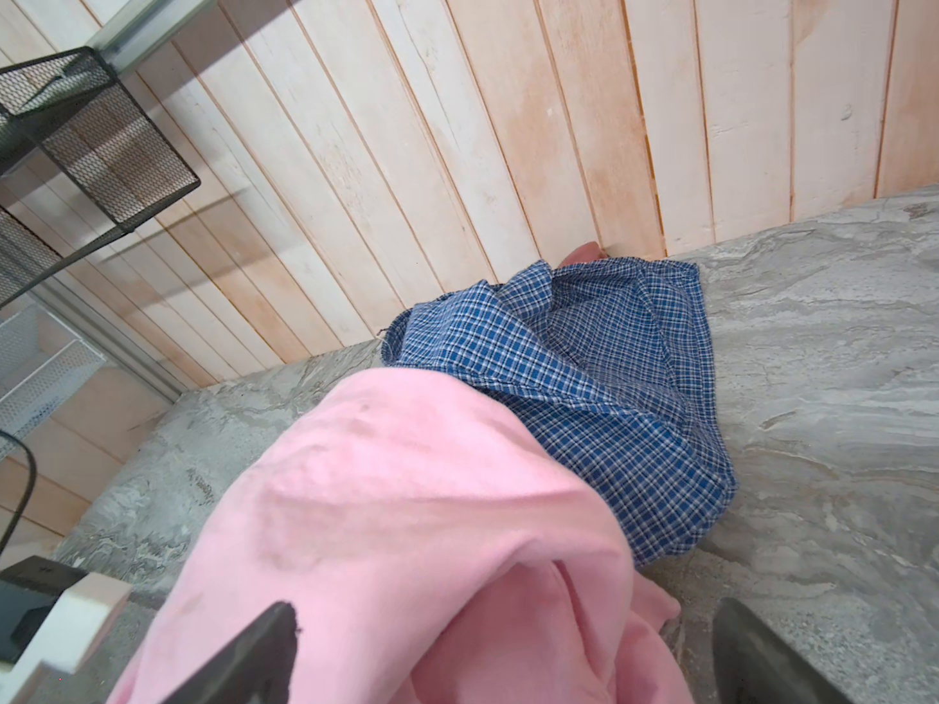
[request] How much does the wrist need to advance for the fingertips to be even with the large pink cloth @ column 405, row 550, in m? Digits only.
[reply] 0.037
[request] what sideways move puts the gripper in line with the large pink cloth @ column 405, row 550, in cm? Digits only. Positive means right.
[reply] -2.9
